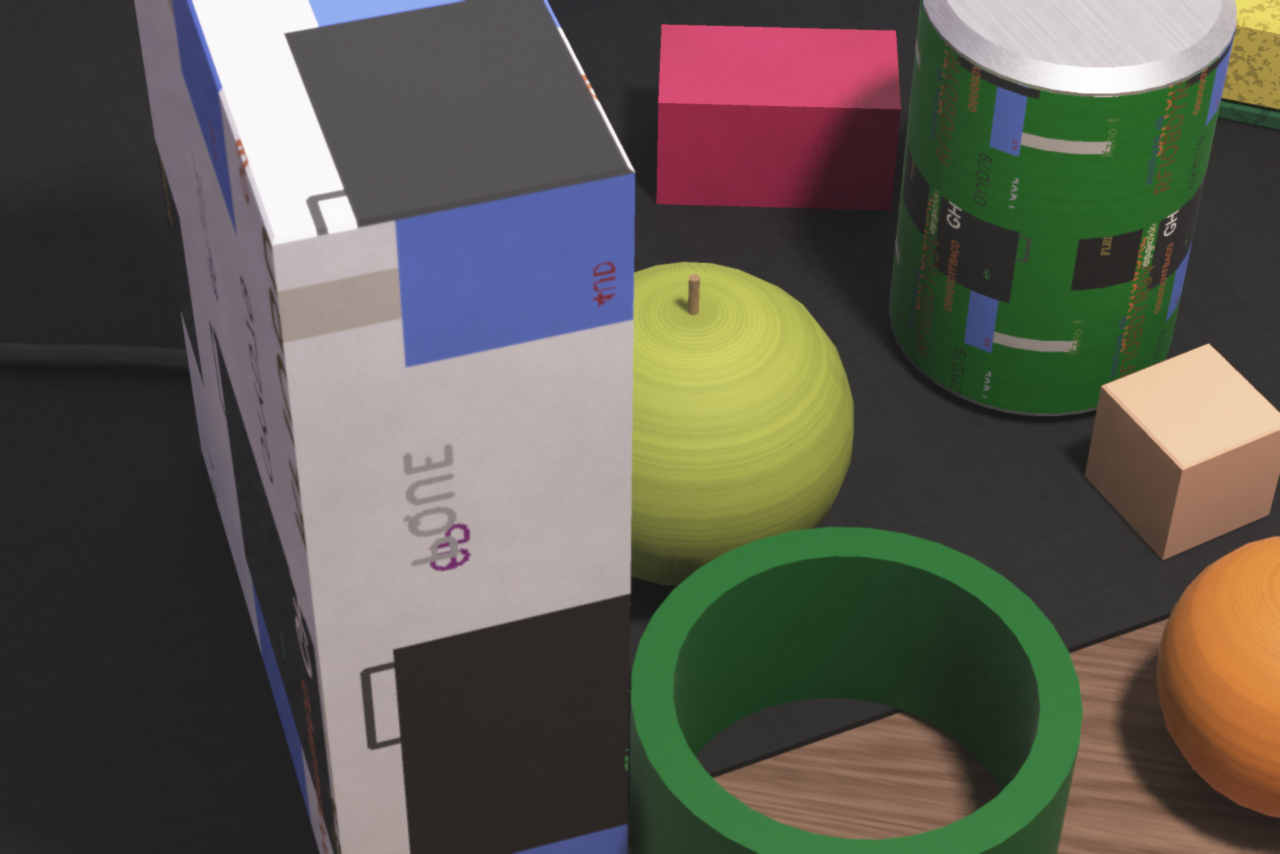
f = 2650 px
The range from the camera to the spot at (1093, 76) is 0.599 m.
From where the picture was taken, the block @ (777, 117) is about 0.713 m away.
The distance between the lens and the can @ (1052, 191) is 0.620 m.
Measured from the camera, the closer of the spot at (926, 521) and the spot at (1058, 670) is the spot at (1058, 670).
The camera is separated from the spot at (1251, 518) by 0.648 m.
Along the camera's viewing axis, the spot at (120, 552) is 0.639 m out.
